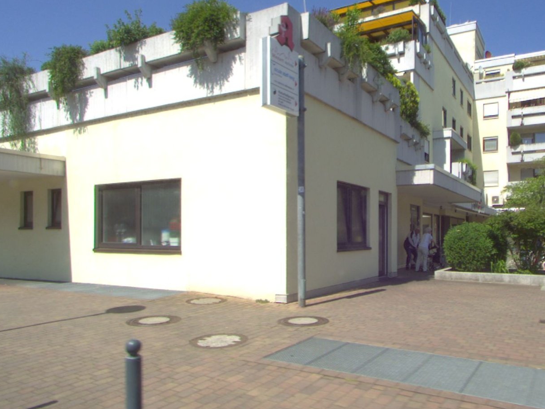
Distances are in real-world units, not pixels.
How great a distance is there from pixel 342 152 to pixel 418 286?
3.73 metres

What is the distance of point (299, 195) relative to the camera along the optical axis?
8.14m

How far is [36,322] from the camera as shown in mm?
6971

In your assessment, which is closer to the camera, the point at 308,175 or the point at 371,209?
the point at 308,175

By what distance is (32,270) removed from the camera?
12.8 m

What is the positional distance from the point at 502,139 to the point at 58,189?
33.0 meters

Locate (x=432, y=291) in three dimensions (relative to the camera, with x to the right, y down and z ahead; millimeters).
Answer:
(3612, 1889, 9540)

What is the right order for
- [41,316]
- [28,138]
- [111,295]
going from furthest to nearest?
[28,138], [111,295], [41,316]

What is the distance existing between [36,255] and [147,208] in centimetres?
440

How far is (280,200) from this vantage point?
8.23m

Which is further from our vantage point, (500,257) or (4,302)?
(500,257)

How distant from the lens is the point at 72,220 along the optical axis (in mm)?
11881

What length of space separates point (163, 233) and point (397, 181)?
6878 millimetres

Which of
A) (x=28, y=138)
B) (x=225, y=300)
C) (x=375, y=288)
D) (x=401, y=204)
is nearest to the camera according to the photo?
(x=225, y=300)

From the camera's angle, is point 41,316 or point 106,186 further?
point 106,186

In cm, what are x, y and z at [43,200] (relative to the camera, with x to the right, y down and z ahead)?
(-604, -8, 1270)

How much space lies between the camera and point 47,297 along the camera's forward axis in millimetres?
9206

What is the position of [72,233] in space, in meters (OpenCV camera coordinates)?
(-5.01, 0.72, 11.91)

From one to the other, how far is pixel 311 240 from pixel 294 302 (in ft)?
4.37

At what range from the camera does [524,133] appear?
3334 centimetres

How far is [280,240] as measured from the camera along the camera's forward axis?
8.20m

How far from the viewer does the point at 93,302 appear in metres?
8.55

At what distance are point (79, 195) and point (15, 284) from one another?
8.17 ft
